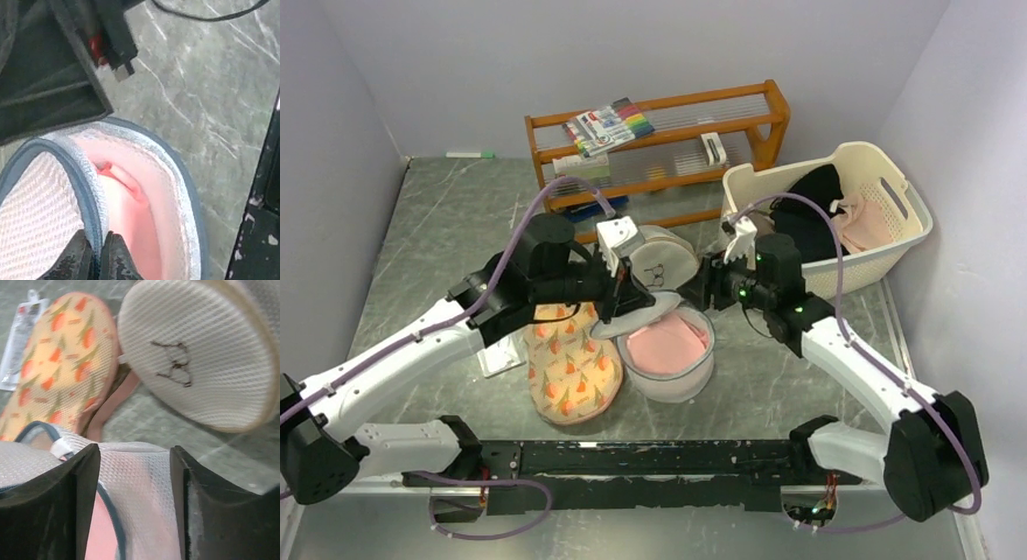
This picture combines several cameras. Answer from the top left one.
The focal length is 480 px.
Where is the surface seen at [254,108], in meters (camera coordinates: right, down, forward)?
(0.123, -0.033, 0.524)

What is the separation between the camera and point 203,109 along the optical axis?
0.503m

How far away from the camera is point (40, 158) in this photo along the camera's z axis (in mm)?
182

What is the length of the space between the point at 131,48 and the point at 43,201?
0.088 metres

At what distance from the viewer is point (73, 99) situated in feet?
0.777

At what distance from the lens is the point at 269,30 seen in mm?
580

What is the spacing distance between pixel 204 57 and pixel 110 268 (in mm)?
451

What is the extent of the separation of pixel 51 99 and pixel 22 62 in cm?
2.7

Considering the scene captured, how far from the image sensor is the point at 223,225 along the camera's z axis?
45.3 cm

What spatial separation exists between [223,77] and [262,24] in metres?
0.101

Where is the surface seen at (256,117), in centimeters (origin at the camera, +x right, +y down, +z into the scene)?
(12.4, -2.3, 51.9)

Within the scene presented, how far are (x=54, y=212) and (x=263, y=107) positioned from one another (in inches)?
15.70

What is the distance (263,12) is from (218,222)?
277 millimetres

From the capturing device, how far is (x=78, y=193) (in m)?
0.151

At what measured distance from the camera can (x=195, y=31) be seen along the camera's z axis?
0.545 m

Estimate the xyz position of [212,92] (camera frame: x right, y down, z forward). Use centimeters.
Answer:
(7.6, -5.0, 51.6)

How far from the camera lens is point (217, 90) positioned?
519 millimetres

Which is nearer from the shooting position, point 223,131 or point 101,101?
point 101,101

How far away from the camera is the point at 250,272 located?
439 mm
